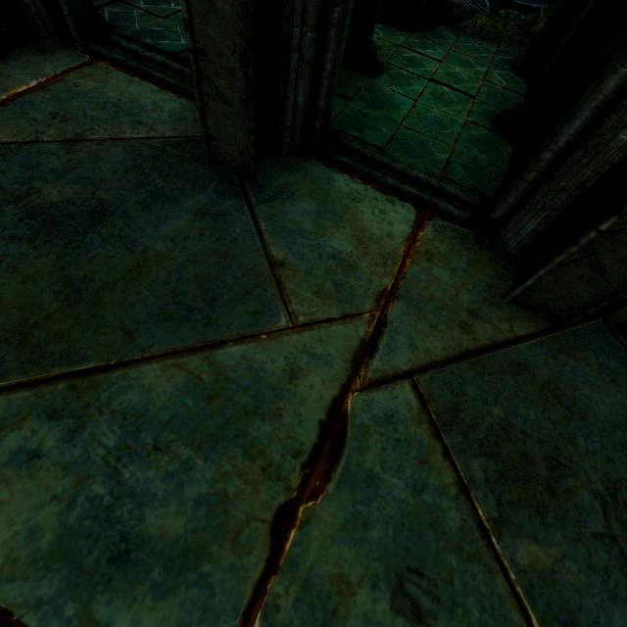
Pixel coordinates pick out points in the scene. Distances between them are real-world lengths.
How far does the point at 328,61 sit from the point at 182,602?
394 centimetres

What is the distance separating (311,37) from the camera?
8.29 ft

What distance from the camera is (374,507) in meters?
1.92

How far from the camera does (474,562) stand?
1864 mm

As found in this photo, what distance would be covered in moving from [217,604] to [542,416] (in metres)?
2.47

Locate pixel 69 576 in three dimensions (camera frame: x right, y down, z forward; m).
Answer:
(-1.22, 1.32, 1.57)

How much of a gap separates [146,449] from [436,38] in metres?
8.30

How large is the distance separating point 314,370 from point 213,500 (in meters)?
1.01

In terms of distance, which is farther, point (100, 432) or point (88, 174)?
point (88, 174)

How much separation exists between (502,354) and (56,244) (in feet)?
12.1

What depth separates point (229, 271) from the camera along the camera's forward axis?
2.58 metres

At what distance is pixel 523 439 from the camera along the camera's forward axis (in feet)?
7.48

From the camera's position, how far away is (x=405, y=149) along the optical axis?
4.15 meters

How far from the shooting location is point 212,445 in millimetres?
1947

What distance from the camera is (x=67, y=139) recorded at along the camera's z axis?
302 centimetres

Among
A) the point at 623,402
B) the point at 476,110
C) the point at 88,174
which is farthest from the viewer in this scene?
the point at 476,110

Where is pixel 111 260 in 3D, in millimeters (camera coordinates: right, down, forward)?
(-1589, -419, 2463)

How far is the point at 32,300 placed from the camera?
87.0 inches

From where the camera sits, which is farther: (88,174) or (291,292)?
(88,174)

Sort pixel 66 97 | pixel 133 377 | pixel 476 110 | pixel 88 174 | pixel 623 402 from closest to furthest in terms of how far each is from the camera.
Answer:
1. pixel 133 377
2. pixel 623 402
3. pixel 88 174
4. pixel 66 97
5. pixel 476 110

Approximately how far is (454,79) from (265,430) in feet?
20.8

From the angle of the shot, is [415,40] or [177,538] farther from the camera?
[415,40]

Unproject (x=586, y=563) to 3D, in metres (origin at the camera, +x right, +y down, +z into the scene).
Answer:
(1.70, 1.56, 1.96)
